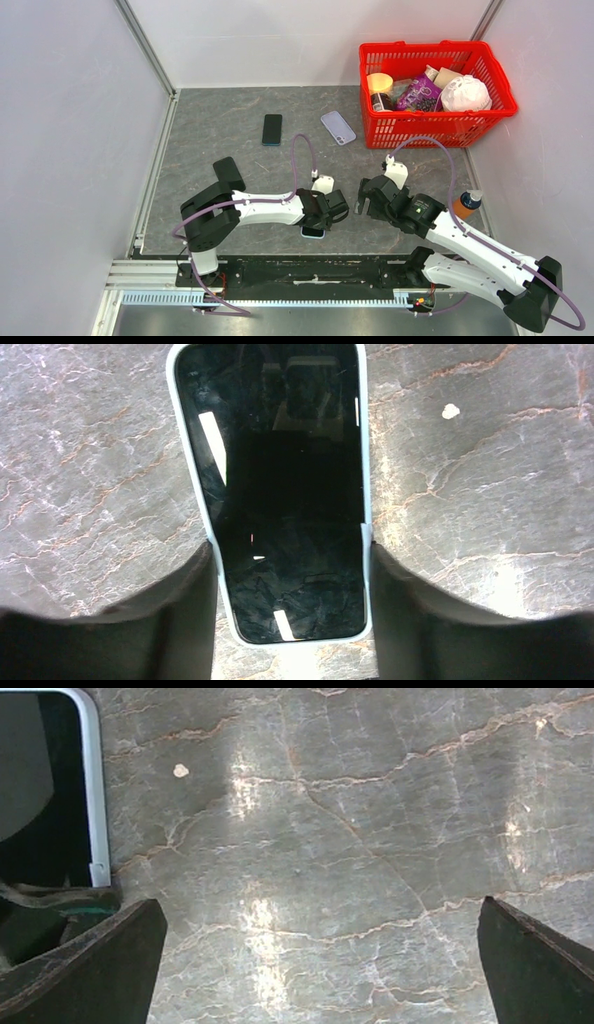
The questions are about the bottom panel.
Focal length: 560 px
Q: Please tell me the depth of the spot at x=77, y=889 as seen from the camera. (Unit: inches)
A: About 10.2 inches.
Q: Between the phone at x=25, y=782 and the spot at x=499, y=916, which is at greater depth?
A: The phone at x=25, y=782.
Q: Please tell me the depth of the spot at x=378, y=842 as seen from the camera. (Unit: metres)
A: About 0.249 metres.
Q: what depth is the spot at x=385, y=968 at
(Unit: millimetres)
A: About 261 millimetres.
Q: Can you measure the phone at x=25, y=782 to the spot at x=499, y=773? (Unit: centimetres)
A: About 21.9 centimetres.
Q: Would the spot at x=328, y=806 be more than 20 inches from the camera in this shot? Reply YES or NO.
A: NO.
